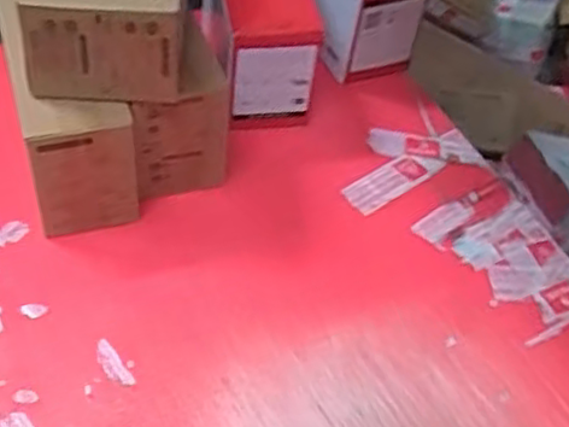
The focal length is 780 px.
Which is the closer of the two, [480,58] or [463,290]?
[463,290]

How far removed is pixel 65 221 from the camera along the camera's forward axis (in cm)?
85.6

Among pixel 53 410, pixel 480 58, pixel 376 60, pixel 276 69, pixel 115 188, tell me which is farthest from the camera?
pixel 480 58

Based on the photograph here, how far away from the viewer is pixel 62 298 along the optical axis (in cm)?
79.8

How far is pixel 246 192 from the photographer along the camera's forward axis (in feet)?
3.029

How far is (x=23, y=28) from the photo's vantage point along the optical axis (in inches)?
28.65

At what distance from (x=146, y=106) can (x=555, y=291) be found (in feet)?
1.599

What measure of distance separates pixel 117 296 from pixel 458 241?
0.395 meters

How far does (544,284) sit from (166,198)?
0.436m

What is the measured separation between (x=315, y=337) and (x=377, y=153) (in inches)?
12.03

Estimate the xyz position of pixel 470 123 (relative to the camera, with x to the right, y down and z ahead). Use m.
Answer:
(0.531, -0.256, 2.306)

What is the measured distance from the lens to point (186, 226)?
0.884m

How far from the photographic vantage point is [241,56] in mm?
925

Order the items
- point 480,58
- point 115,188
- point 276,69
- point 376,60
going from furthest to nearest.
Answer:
point 480,58
point 376,60
point 276,69
point 115,188

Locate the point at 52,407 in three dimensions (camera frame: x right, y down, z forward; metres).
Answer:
(-0.217, 0.181, 0.715)

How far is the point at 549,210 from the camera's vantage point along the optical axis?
2104 millimetres

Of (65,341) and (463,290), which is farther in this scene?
(463,290)

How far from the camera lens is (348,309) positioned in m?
0.824

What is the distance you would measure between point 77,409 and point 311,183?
1.283ft

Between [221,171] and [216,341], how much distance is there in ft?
0.749

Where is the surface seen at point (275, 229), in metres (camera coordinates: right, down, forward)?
(-0.011, 0.019, 0.885)

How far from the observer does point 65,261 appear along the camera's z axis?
840mm

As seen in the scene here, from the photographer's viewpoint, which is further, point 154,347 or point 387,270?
point 387,270
